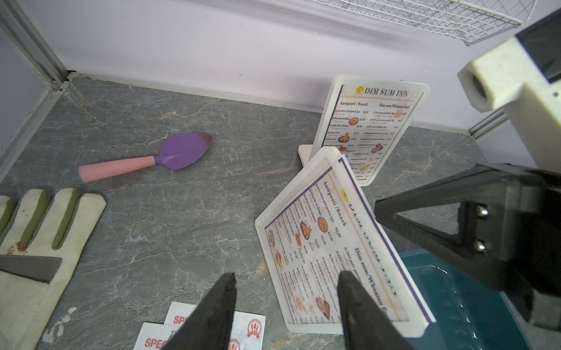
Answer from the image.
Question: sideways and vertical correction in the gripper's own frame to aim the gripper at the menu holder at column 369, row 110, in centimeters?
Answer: In the gripper frame, pointing the fingers straight at the menu holder at column 369, row 110 calls for a shift of 13.8 cm right and 2.9 cm up.

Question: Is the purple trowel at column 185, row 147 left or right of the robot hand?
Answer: Pretty sure it's left.

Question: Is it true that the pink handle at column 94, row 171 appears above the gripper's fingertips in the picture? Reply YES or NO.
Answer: YES.

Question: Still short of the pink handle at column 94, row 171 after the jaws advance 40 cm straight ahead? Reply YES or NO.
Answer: NO.

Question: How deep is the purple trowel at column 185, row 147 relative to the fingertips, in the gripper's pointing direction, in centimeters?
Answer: Close to 31.5 cm.

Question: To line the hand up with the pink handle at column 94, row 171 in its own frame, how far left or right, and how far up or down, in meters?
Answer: In the end effector's frame, pointing the fingers straight at the pink handle at column 94, row 171 calls for a shift of 0.305 m left and 0.055 m down.

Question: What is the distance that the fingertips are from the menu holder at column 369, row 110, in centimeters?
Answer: roughly 29.7 cm

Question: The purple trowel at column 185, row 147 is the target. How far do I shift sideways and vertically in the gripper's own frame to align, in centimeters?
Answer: You'd move 19.6 cm left and 5.0 cm down.

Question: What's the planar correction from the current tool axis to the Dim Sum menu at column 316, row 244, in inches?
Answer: Move the gripper 1.6 in right and 3.5 in down.

